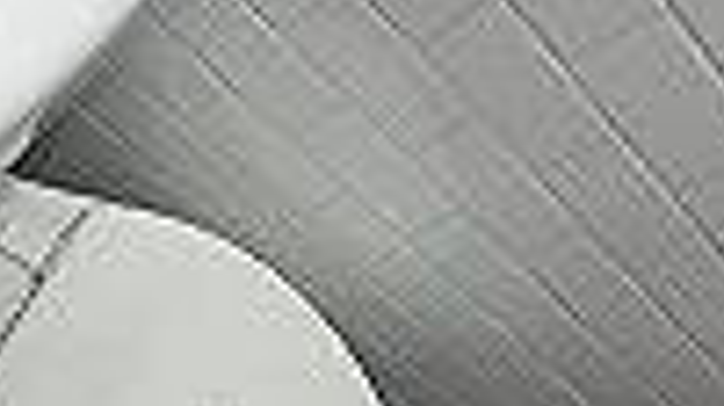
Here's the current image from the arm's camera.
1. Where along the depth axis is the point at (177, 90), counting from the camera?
Around 59.8cm.
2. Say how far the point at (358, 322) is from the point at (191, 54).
Around 38.4cm.
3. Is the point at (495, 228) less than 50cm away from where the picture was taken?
Nope.
